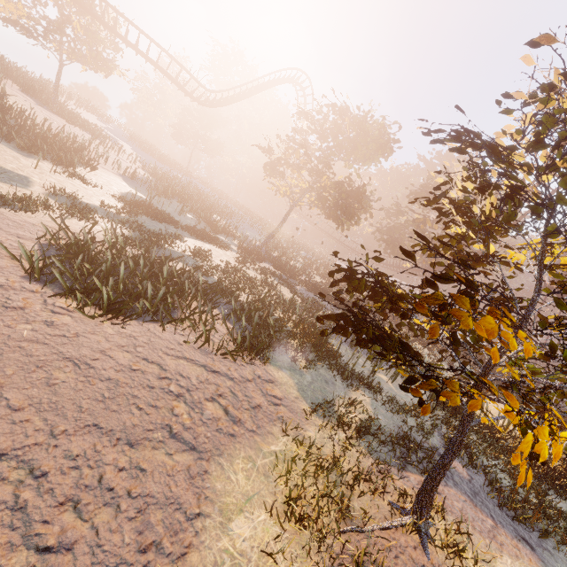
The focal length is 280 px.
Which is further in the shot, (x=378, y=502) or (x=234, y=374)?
(x=234, y=374)

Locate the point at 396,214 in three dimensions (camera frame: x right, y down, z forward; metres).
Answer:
(15.99, -9.72, 40.12)

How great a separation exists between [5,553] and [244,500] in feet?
9.18

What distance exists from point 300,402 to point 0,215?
10.3 meters

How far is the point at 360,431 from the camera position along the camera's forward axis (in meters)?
7.17

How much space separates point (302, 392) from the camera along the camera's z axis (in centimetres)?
787

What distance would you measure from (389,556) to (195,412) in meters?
3.99

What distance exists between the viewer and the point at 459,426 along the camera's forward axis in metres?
5.01

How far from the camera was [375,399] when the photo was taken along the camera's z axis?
30.9 ft

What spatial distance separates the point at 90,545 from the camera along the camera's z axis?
3.02 metres

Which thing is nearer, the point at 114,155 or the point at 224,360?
the point at 224,360

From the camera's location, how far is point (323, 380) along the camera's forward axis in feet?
29.8

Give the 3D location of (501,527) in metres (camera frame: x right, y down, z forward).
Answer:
(4.73, 5.28, 6.14)

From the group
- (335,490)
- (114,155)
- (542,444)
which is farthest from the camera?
(114,155)

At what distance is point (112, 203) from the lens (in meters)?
15.8

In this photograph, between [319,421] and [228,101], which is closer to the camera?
[319,421]

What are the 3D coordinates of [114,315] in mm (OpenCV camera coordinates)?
(-3718, 712, 6246)

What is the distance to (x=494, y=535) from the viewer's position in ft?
19.2

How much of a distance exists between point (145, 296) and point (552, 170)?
29.7ft

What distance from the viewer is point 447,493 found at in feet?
21.6

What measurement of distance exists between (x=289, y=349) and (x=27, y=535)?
7.60m

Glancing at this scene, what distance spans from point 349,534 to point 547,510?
710 centimetres

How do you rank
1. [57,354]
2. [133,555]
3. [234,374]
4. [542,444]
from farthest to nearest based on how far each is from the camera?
1. [234,374]
2. [57,354]
3. [133,555]
4. [542,444]
